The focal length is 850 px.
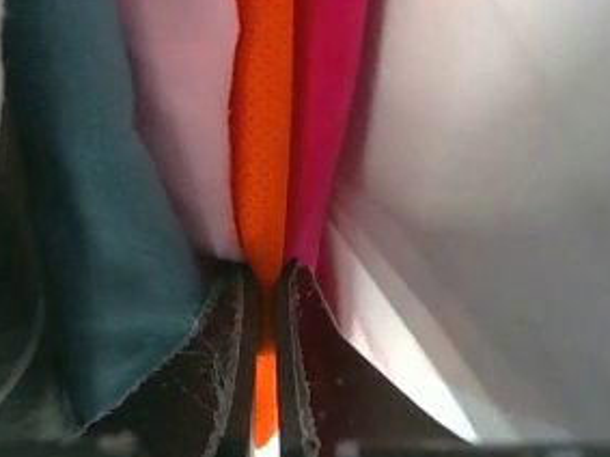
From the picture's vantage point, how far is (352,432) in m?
0.080

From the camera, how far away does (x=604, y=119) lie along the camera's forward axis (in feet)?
0.320

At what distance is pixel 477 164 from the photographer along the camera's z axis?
0.122 m

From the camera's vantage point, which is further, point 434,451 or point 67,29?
point 67,29

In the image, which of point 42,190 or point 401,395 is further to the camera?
point 42,190

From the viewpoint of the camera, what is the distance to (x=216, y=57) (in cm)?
11.9

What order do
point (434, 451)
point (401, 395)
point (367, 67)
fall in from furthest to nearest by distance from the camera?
point (367, 67) > point (401, 395) > point (434, 451)

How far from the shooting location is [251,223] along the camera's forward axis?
0.450 ft

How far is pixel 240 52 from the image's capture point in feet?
0.398

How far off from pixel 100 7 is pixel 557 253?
6.8 centimetres

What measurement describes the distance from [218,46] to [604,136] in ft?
0.176

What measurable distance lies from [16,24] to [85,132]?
0.057 feet

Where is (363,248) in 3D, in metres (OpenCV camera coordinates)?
(0.011, 0.004, 0.157)

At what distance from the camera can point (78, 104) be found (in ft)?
0.361

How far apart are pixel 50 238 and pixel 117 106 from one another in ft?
0.070

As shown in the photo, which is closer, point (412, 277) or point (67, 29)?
point (67, 29)

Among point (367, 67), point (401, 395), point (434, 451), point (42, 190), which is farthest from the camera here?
point (367, 67)

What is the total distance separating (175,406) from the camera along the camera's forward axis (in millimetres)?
86

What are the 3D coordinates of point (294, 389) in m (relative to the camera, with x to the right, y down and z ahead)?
(-0.001, 0.017, 0.092)

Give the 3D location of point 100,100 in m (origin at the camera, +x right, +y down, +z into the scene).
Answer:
(-0.028, -0.017, 0.112)

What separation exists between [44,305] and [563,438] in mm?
75

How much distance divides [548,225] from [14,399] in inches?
3.00

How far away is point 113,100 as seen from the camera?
0.372ft
